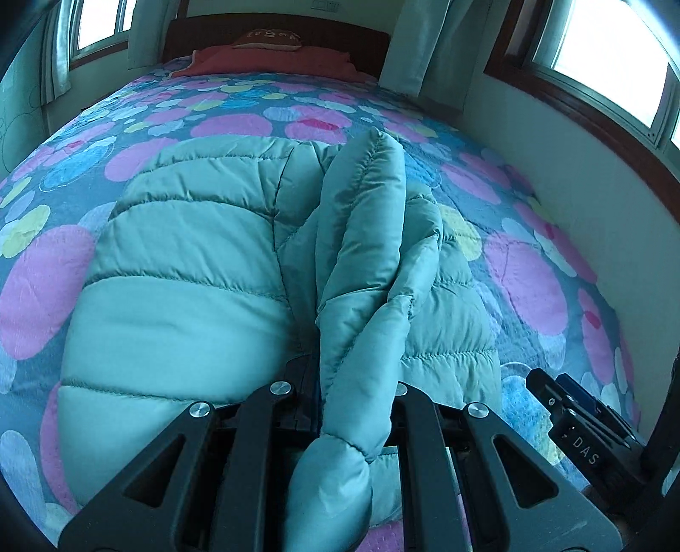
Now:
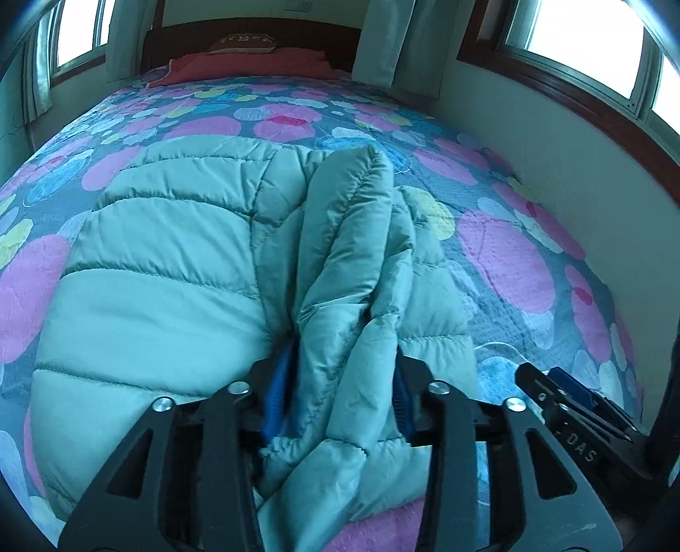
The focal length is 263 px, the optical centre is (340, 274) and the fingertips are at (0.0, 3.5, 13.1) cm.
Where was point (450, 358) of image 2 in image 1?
[482, 371]
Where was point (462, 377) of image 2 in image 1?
[491, 389]
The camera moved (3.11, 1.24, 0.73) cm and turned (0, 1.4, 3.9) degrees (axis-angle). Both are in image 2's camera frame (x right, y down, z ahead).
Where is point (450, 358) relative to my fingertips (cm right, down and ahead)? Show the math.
Same point in image 1: (482, 371)
Lens distortion: too large to triangulate
Depth ≈ 13.1 cm
Right of the camera ≈ 6.1 cm
Down from the camera ≈ 4.6 cm
Offset = (right, down, depth) - fingertips = (6.1, 4.6, 13.1) - (0.0, 3.5, 13.1) = (6.1, 1.1, 0.0) cm
Between the fingers? no
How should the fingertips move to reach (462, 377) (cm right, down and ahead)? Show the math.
Same point in image 1: (491, 389)
Lens distortion: too large to triangulate
Depth ≈ 12.5 cm
Right of the camera ≈ 6.7 cm
Down from the camera ≈ 5.7 cm
Offset = (right, down, depth) - fingertips = (6.7, 5.7, 12.5) - (0.0, 3.5, 13.1) = (6.7, 2.2, -0.6) cm
Between the fingers? no
